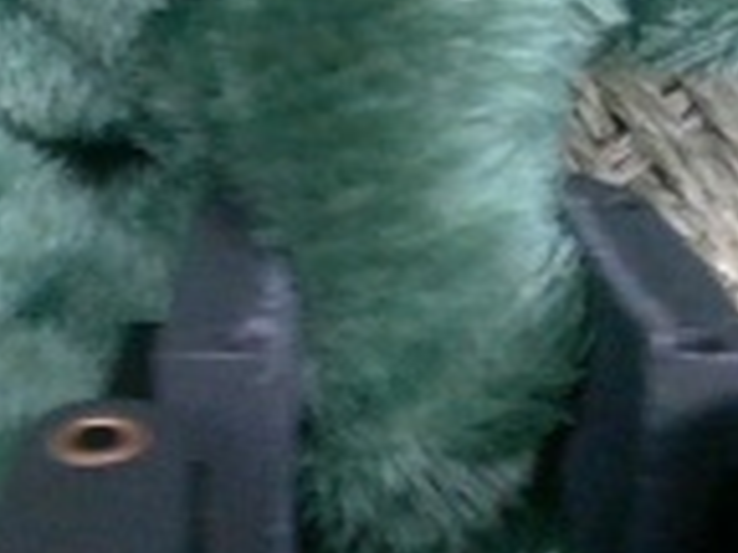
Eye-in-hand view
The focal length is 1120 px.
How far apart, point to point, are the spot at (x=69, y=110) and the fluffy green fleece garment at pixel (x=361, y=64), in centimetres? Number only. 3
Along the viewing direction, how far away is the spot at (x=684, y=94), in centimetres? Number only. 14
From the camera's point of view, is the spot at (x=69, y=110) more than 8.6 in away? no
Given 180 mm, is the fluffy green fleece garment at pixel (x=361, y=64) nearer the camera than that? yes
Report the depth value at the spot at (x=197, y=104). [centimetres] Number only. 10
